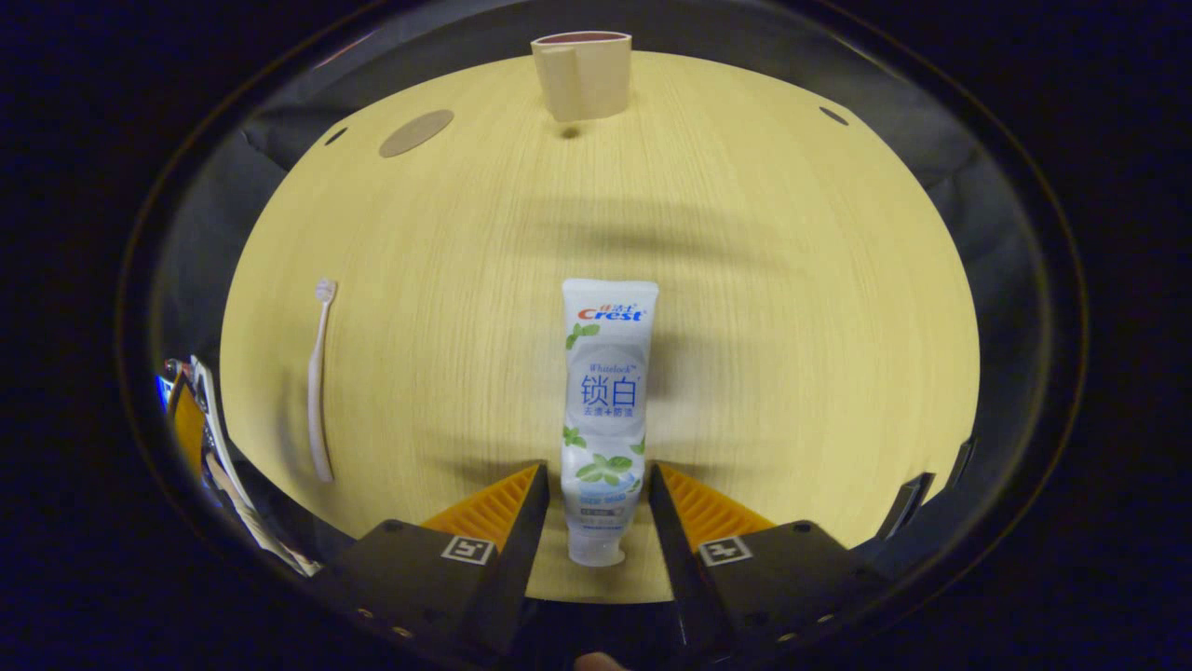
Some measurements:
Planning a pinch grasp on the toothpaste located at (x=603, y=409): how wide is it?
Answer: 2.9cm, roughly.
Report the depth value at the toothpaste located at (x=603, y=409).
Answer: The depth is 10.6cm.
